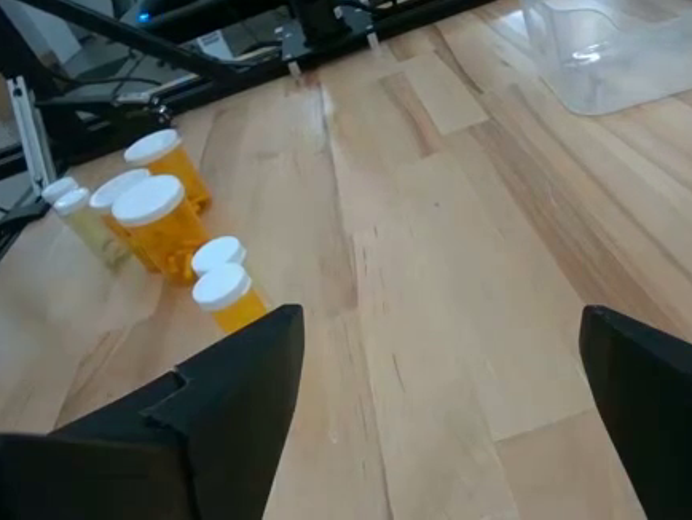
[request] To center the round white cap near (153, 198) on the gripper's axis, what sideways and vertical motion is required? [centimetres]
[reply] 16.8 to the left, 3.8 down
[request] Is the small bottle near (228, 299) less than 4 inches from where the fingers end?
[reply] No.
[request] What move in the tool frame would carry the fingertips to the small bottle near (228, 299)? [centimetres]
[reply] 9.1 to the left, 5.6 down, 11.9 forward
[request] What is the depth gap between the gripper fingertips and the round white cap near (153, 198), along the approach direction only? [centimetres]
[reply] 21.9
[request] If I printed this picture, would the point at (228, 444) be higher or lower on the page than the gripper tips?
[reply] Lower.
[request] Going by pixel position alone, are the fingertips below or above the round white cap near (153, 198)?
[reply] Below.
